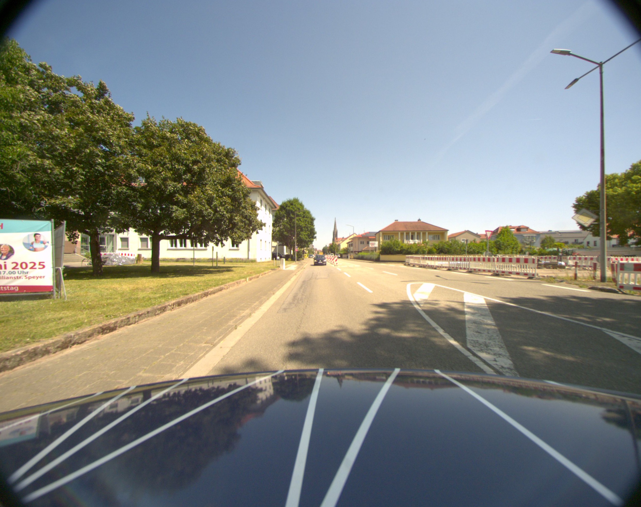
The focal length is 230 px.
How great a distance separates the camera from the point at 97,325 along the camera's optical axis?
4288 millimetres

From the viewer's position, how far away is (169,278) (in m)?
13.3

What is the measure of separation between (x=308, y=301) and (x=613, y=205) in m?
38.2

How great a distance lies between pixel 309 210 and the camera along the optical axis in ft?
155

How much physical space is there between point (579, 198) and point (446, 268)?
2779 centimetres

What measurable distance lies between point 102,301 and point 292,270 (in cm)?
1536

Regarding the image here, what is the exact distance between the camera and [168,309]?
5.55 meters

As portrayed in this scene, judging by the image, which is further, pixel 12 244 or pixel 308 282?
pixel 308 282

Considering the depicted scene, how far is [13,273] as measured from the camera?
5.25 m

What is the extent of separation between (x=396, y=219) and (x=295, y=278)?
47.9 metres

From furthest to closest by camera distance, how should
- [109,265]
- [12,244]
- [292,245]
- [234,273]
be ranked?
[292,245]
[109,265]
[234,273]
[12,244]

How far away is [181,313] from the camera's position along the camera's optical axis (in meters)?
5.98

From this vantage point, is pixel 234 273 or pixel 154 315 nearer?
pixel 154 315

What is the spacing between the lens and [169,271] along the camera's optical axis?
17682 mm

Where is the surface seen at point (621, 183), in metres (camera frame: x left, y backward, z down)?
(-35.42, -26.60, -8.56)

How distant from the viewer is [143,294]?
720cm

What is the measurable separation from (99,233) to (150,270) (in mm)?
7455

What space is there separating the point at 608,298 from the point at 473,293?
3679 millimetres

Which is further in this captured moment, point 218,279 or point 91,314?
point 218,279

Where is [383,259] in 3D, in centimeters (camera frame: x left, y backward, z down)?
(-994, -3611, 56)

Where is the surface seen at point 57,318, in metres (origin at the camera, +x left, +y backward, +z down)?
(5.48, -4.67, 1.29)

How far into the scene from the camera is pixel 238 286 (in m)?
10.1

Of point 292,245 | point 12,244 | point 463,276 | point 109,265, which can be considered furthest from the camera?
point 292,245
